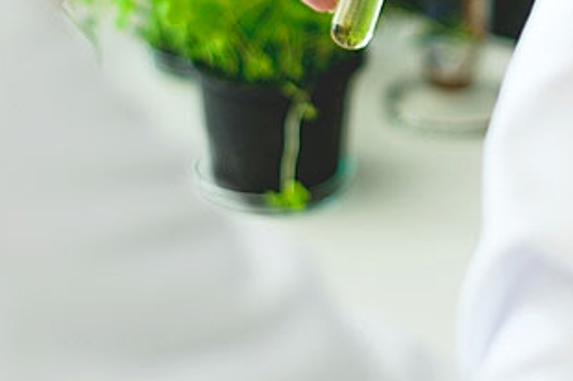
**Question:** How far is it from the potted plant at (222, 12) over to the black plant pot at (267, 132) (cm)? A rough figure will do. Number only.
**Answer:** 7

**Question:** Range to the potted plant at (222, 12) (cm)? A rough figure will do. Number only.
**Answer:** 132

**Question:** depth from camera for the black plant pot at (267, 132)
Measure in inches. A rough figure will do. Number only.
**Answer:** 52

